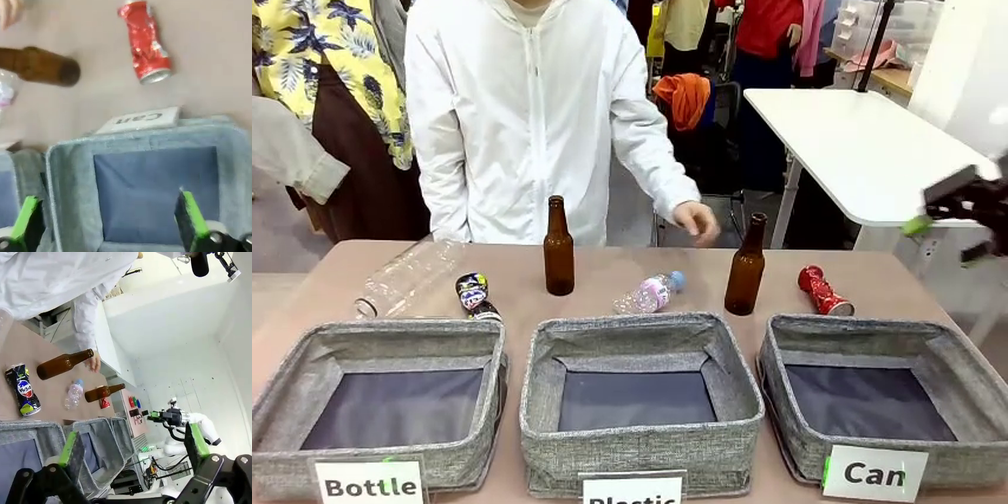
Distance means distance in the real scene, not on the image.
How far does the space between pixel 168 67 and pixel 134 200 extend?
0.709 ft

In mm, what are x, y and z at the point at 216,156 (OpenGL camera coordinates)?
(131, -43, -338)

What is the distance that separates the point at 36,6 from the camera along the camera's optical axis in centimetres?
46.2

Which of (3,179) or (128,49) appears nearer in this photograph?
(128,49)

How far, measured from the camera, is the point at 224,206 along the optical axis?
332 mm

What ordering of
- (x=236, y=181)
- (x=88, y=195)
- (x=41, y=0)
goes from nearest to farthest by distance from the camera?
(x=236, y=181)
(x=88, y=195)
(x=41, y=0)

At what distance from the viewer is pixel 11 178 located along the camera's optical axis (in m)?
0.495

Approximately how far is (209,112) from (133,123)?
0.115m

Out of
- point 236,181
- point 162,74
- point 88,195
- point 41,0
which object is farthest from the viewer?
point 41,0

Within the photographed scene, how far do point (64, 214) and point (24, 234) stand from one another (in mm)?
304

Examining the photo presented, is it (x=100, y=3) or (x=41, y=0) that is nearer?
(x=100, y=3)

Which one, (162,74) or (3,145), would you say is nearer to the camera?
(162,74)

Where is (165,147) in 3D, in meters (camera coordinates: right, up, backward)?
(0.059, -0.032, -0.365)

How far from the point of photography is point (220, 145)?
1.084 feet

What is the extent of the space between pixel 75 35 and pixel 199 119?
0.269 metres

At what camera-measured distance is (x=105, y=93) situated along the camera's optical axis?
0.409 m

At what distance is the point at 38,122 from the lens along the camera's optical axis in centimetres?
46.5

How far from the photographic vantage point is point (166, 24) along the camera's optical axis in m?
0.366

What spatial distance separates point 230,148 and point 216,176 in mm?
48

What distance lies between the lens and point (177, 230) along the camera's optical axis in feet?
1.195

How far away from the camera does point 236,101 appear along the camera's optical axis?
1.094 ft

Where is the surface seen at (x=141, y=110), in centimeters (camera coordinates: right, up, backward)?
(2.5, 2.5, -38.8)

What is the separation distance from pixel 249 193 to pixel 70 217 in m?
0.288
